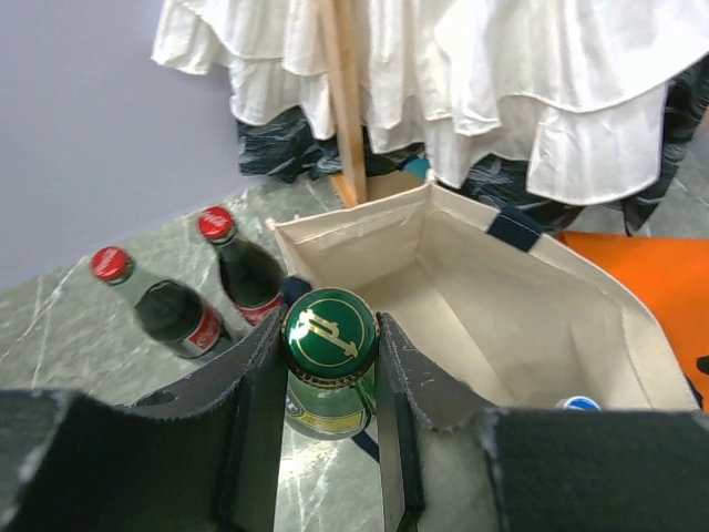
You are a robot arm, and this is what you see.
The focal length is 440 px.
Query: Give the depth of the canvas bag located at (521, 321) relative to the camera. Tell me briefly.
Result: Estimated at 46.4 centimeters.
Query: Is the spot at pixel (285, 193) nearer the camera than the spot at pixel (512, 140), or is it the reverse? Tell me briefly.
Result: The closer one is the spot at pixel (512, 140).
Query: what is the distance from camera to the spot at pixel (461, 417) minus the distance to the spot at pixel (45, 430)
Tell me briefly.
Result: Estimated 3.6 centimeters.
Query: Find the distance between the spot at pixel (238, 54) and the camera. Tell me briefly.
Result: Depth: 43.6 centimeters.
